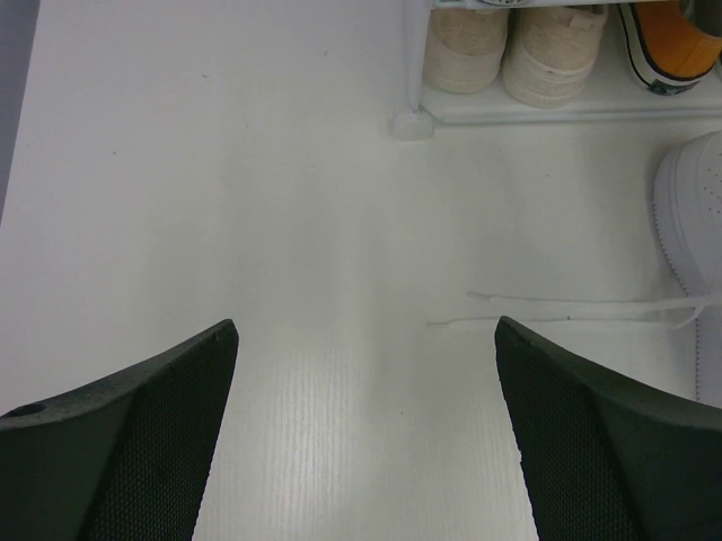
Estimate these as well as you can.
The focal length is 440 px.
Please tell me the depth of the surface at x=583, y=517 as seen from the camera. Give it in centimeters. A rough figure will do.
9 centimeters.

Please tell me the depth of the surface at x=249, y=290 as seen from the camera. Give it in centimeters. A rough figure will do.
41 centimeters.

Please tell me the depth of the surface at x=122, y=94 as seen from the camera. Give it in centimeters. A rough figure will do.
46 centimeters.

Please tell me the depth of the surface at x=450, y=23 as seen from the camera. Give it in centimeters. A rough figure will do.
38 centimeters.

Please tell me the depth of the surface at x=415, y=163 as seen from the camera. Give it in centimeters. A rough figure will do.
43 centimeters.

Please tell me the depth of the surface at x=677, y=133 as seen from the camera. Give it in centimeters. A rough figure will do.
43 centimeters.

